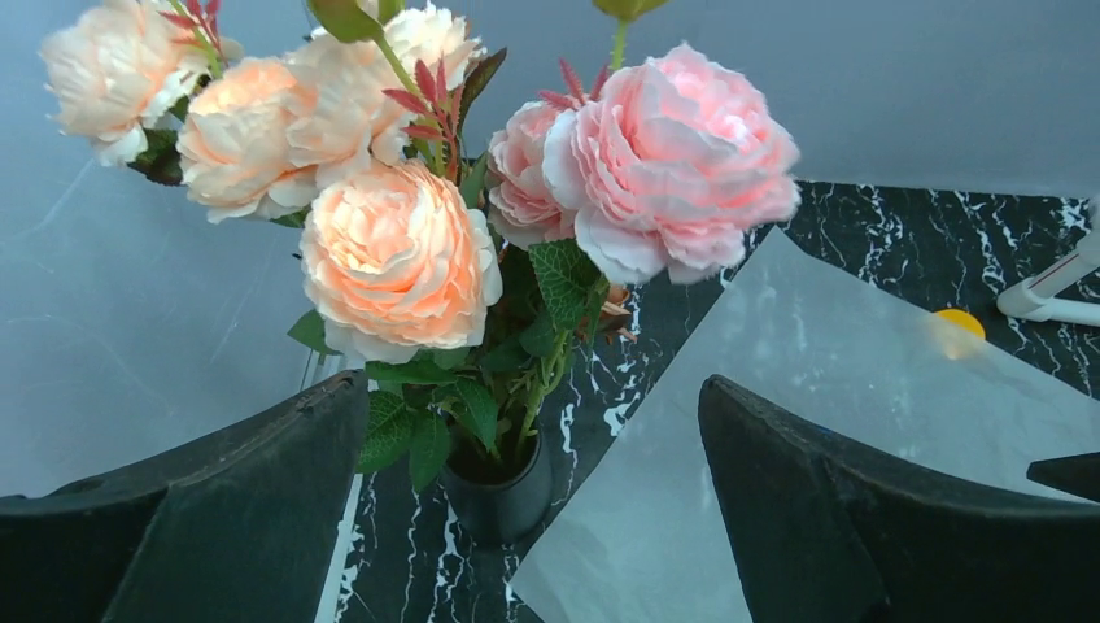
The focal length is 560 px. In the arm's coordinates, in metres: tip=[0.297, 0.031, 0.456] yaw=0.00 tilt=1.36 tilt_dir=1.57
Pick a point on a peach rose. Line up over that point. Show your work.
Peach rose: at (398, 258)
Where the gripper would land: (525, 550)
Offset right in the image ≈ -0.041 m
Offset up in the image ≈ 0.042 m
Image right, in the arm's axes = (cos(yaw), sin(yaw)) = (cos(0.00), sin(0.00)) = (1.000, 0.000)
Image up, in the arm's axes = (-sin(yaw), cos(yaw)) = (0.000, 1.000)
Move = offset right × image right + offset up × image up = -0.041 × (1.000, 0.000) + 0.042 × (0.000, 1.000) = (-0.041, 0.042) m
Target = tip + move = (0.297, 0.031) + (-0.041, 0.042) = (0.256, 0.073) m
Distance to move = √((-0.041)² + 0.042²) = 0.059 m
Already lined up (within 0.02 m)? 0.059 ≥ 0.02, so no
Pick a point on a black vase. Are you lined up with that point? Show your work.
Black vase: at (498, 509)
Where the gripper would land: (525, 550)
Offset right in the image ≈ -0.020 m
Offset up in the image ≈ 0.014 m
Image right, in the arm's axes = (cos(yaw), sin(yaw)) = (cos(0.00), sin(0.00)) = (1.000, 0.000)
Image up, in the arm's axes = (-sin(yaw), cos(yaw)) = (0.000, 1.000)
Move = offset right × image right + offset up × image up = -0.020 × (1.000, 0.000) + 0.014 × (0.000, 1.000) = (-0.020, 0.014) m
Target = tip + move = (0.297, 0.031) + (-0.020, 0.014) = (0.277, 0.045) m
Distance to move = √((-0.020)² + 0.014²) = 0.024 m
Lined up (within 0.02 m)? 0.024 ≥ 0.02, so no
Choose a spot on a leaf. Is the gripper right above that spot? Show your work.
Leaf: at (430, 448)
Where the gripper would land: (525, 550)
Offset right in the image ≈ -0.050 m
Offset up in the image ≈ 0.021 m
Image right, in the arm's axes = (cos(yaw), sin(yaw)) = (cos(0.00), sin(0.00)) = (1.000, 0.000)
Image up, in the arm's axes = (-sin(yaw), cos(yaw)) = (0.000, 1.000)
Move = offset right × image right + offset up × image up = -0.050 × (1.000, 0.000) + 0.021 × (0.000, 1.000) = (-0.050, 0.021) m
Target = tip + move = (0.297, 0.031) + (-0.050, 0.021) = (0.247, 0.052) m
Distance to move = √((-0.050)² + 0.021²) = 0.054 m
Lined up (within 0.02 m)? 0.054 ≥ 0.02, so no
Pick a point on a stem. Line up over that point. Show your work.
Stem: at (620, 29)
Where the gripper would land: (525, 550)
Offset right in the image ≈ 0.027 m
Offset up in the image ≈ 0.109 m
Image right, in the arm's axes = (cos(yaw), sin(yaw)) = (cos(0.00), sin(0.00)) = (1.000, 0.000)
Image up, in the arm's axes = (-sin(yaw), cos(yaw)) = (0.000, 1.000)
Move = offset right × image right + offset up × image up = 0.027 × (1.000, 0.000) + 0.109 × (0.000, 1.000) = (0.027, 0.109) m
Target = tip + move = (0.297, 0.031) + (0.027, 0.109) = (0.324, 0.140) m
Distance to move = √(0.027² + 0.109²) = 0.112 m
Already lined up (within 0.02 m)? 0.112 ≥ 0.02, so no
